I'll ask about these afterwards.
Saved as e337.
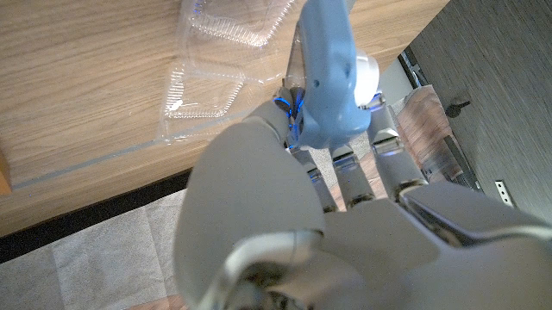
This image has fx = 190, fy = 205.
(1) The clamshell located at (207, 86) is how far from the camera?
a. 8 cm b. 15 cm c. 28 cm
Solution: c. 28 cm
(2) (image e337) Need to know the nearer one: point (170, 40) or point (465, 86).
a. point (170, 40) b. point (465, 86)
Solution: a. point (170, 40)
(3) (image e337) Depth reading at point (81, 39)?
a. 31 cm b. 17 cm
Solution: b. 17 cm
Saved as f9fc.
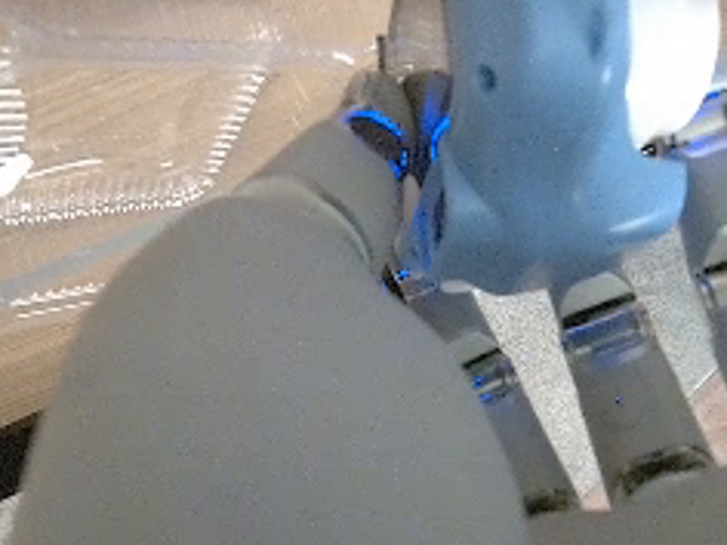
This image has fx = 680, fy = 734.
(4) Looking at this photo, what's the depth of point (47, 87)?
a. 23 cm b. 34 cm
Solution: a. 23 cm
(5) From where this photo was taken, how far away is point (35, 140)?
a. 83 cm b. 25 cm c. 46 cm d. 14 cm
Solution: b. 25 cm
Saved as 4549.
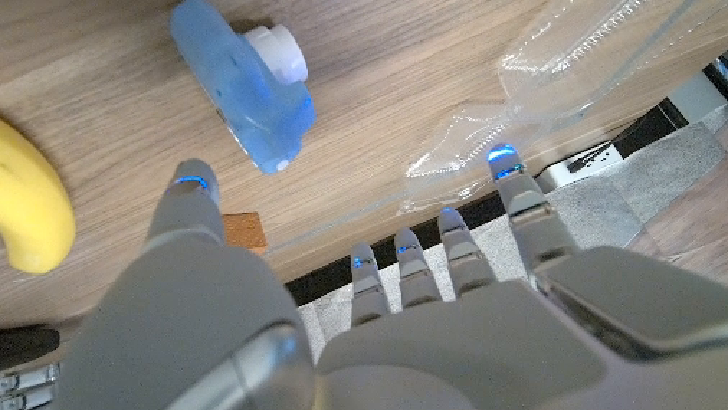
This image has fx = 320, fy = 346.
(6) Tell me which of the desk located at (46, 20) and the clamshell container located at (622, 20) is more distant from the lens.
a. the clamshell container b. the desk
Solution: a. the clamshell container
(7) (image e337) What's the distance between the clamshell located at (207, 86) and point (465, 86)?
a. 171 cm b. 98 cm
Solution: a. 171 cm
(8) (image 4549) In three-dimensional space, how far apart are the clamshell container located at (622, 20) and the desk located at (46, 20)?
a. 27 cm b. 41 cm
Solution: b. 41 cm
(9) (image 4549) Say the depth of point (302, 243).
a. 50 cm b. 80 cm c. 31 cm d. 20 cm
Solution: a. 50 cm
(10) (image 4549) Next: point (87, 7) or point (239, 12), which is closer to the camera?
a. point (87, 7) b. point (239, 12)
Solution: a. point (87, 7)
